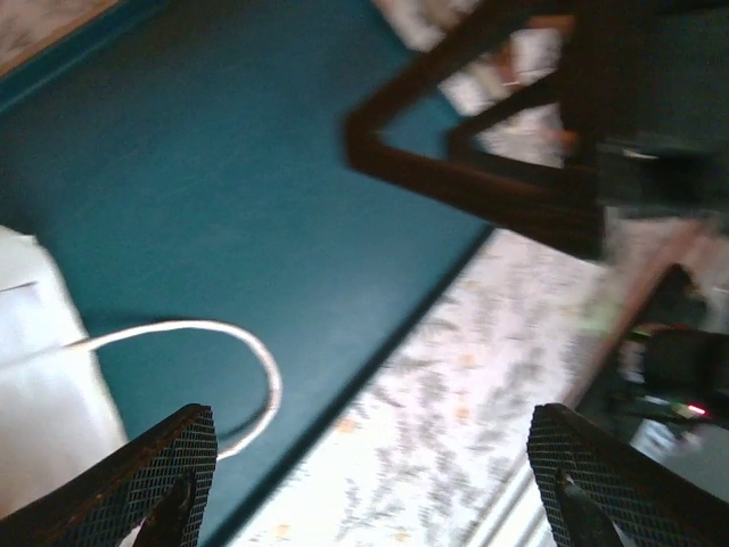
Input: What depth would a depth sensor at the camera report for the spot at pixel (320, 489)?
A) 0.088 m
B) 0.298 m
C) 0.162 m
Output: B
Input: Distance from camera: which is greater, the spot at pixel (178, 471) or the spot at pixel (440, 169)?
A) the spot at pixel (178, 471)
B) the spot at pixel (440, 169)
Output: B
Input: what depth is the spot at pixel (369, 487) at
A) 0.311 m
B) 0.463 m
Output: A
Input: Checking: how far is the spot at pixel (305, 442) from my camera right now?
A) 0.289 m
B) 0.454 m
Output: A
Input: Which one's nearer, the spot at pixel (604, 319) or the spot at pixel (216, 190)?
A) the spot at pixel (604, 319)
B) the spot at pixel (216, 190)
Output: B
